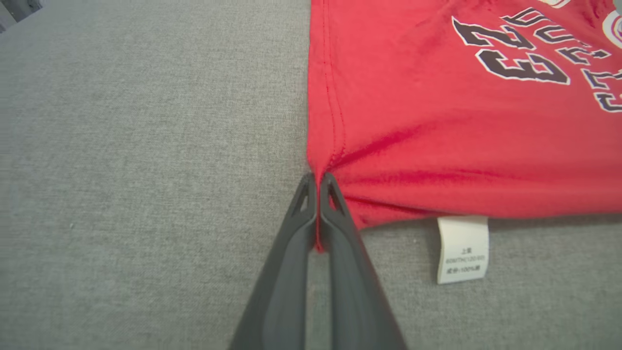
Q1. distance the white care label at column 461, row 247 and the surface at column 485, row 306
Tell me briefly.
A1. About 29 millimetres, straight-line.

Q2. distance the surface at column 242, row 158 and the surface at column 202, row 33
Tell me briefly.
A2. About 137 millimetres, straight-line.

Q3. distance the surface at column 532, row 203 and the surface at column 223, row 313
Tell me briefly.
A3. About 159 millimetres, straight-line.

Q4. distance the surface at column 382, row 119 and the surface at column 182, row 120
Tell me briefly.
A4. About 121 millimetres, straight-line.

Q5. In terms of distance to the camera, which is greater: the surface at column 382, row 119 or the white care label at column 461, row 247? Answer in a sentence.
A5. It would be the surface at column 382, row 119.

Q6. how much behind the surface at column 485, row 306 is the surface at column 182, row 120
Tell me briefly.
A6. 35 millimetres, approximately.

